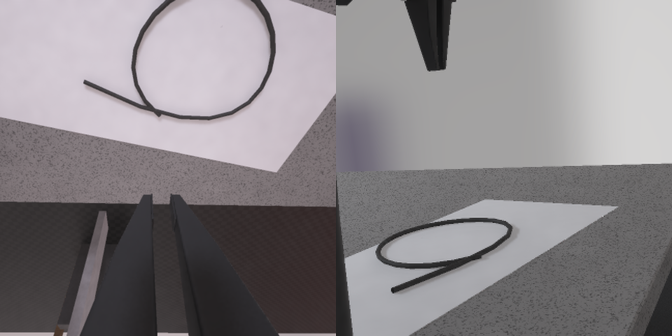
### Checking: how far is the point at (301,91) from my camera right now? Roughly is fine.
Close to 0.3 m.

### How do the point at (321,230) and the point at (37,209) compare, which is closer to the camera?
Going with the point at (37,209).

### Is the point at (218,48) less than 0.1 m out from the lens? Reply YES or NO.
NO.

